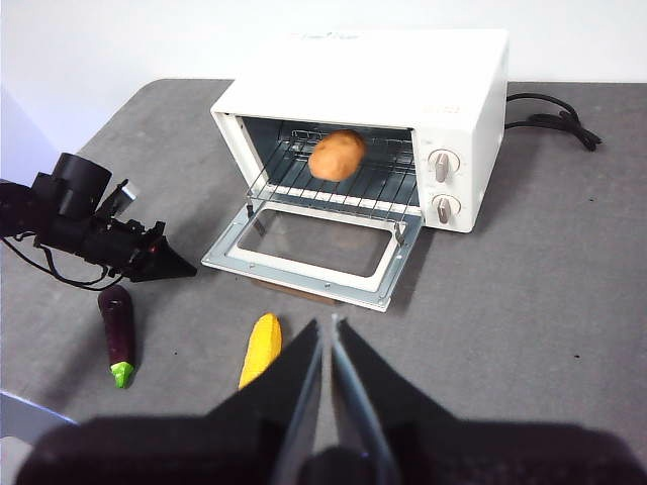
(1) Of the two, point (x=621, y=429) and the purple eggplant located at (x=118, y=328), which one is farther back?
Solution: the purple eggplant located at (x=118, y=328)
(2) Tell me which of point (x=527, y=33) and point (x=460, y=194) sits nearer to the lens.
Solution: point (x=460, y=194)
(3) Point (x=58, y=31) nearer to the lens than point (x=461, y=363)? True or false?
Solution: false
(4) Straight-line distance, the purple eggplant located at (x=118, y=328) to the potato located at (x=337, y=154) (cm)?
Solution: 39.2 cm
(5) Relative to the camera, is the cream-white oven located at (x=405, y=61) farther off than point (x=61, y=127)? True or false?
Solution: false
